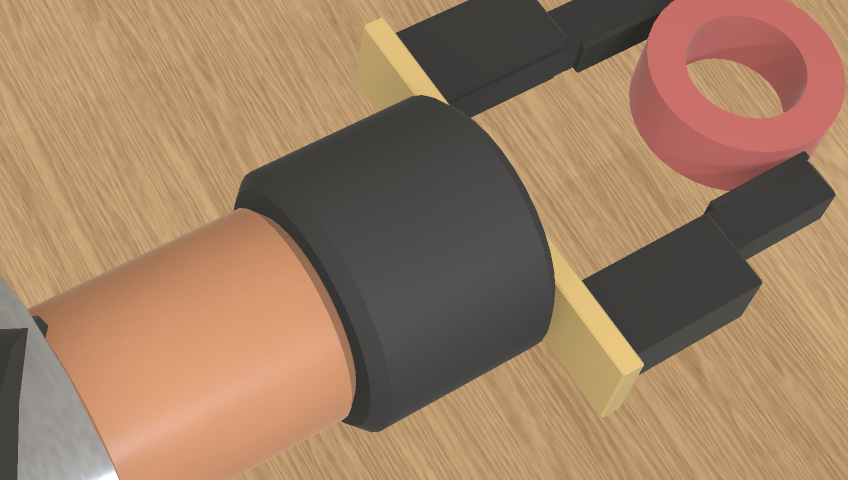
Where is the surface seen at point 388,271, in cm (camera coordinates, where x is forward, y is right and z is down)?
(36.8, -0.8, 0.7)

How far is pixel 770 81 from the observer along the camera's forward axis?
45.8 cm

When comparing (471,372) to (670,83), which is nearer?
(471,372)

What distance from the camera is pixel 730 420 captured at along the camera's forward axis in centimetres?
150.6

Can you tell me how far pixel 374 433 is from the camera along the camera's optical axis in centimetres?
149.7

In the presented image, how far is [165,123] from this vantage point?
64.66 inches

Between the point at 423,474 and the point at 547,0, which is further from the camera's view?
the point at 547,0

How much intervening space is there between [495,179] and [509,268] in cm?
2.0

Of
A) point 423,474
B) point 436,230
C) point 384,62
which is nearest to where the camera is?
point 436,230

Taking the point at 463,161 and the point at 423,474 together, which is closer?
the point at 463,161

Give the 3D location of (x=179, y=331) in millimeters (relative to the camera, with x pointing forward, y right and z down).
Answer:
(358, -51, 19)

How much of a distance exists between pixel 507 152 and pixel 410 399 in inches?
49.48

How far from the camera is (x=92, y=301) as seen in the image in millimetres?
362

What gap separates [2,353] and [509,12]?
171 mm

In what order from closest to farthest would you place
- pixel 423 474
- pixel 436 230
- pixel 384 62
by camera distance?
pixel 436 230 → pixel 384 62 → pixel 423 474

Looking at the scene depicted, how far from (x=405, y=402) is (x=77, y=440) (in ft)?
0.264

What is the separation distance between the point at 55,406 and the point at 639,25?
19.1 centimetres

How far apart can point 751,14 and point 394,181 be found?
0.404 ft

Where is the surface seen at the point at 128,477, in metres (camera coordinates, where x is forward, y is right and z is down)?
(0.353, -0.061, 0.049)

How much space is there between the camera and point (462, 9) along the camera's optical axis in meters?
0.434

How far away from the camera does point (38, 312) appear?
1.193 feet

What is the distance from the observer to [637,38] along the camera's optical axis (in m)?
0.451

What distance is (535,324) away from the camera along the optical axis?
393 mm
